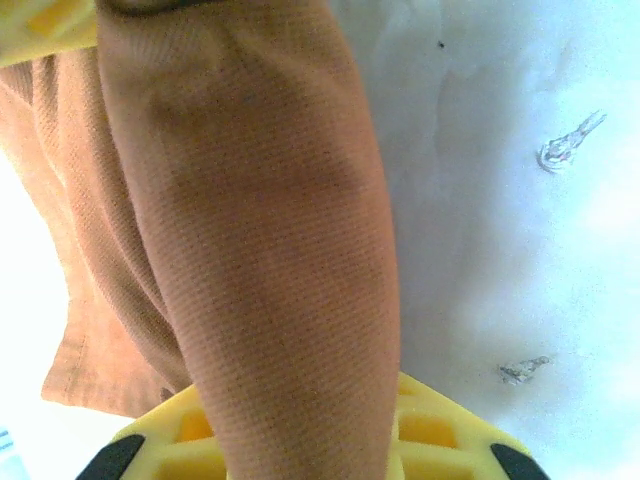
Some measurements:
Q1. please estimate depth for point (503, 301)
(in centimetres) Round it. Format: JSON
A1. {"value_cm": 9}

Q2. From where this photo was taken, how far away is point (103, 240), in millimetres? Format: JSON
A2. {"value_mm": 111}

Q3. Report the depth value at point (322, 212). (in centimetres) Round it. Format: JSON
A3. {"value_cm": 6}

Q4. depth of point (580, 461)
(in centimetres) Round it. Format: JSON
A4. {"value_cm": 9}

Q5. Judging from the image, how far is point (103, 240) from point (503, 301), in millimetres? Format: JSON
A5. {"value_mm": 106}

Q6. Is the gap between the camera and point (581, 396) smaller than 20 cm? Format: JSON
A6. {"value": true}

